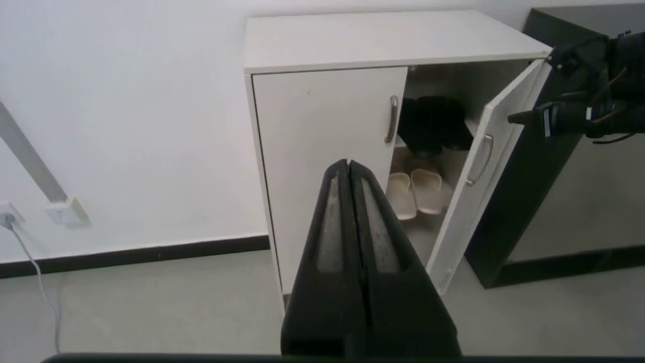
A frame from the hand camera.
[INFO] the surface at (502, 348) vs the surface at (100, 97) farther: the surface at (502, 348)
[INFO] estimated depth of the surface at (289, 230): 0.65 metres
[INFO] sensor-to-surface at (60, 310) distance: 0.92 metres
